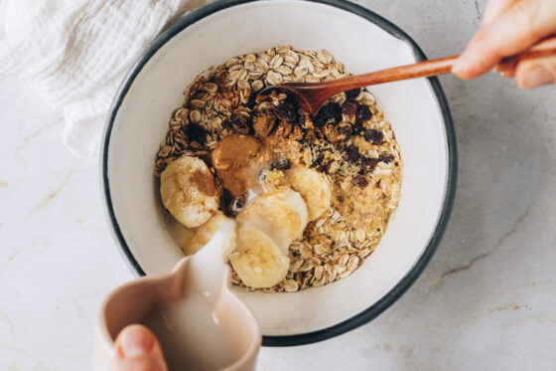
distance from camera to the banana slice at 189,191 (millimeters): 339
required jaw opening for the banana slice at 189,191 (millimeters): 35
